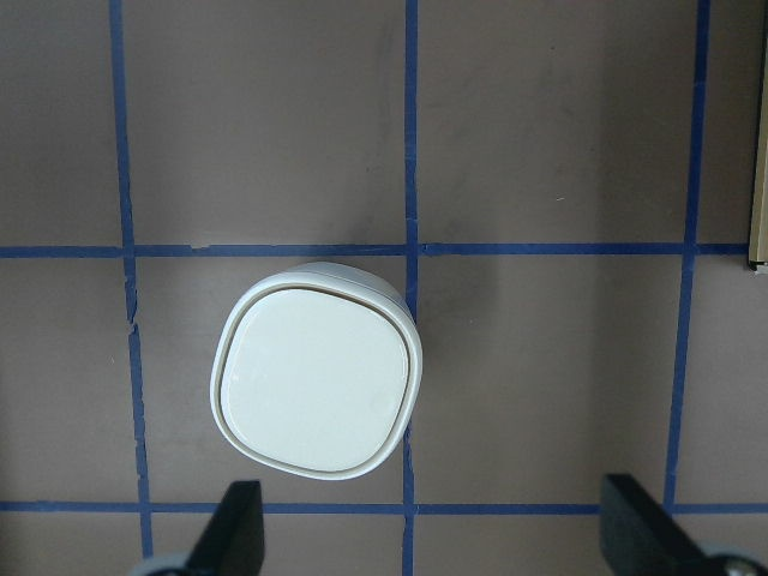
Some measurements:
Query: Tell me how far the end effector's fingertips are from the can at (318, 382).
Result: Distance is 20.1 centimeters.
